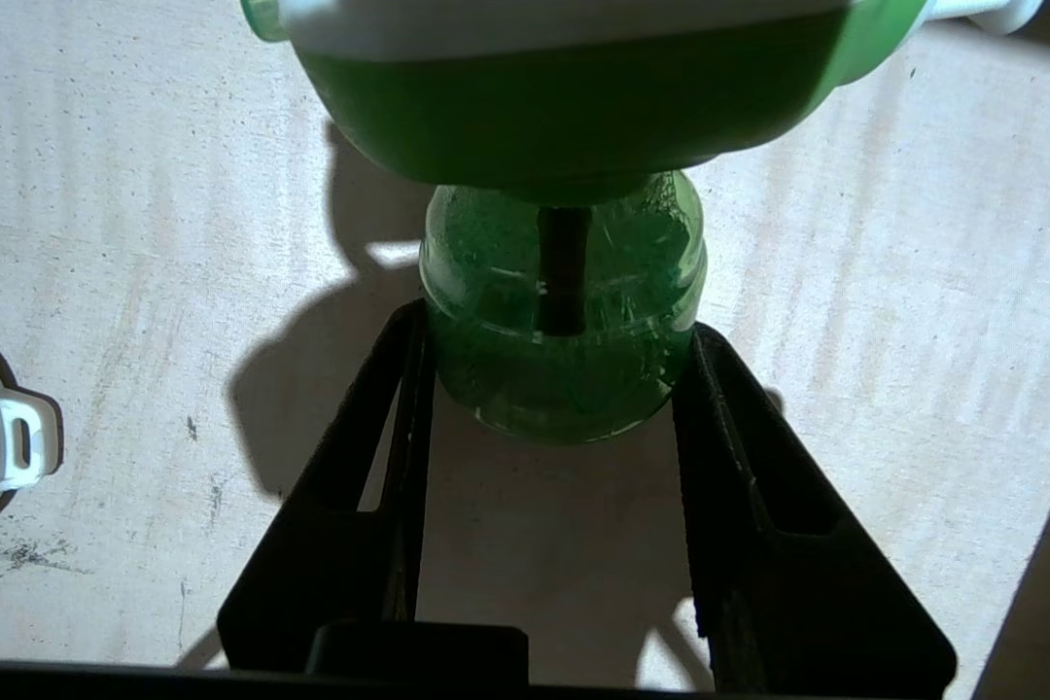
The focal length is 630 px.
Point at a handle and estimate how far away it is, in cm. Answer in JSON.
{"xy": [21, 406], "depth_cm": 13.1}
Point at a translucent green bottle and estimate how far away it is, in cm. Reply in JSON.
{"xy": [561, 283], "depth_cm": 9.8}
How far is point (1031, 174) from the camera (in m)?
0.135
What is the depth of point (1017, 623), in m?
0.159
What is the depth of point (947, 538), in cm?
15.3
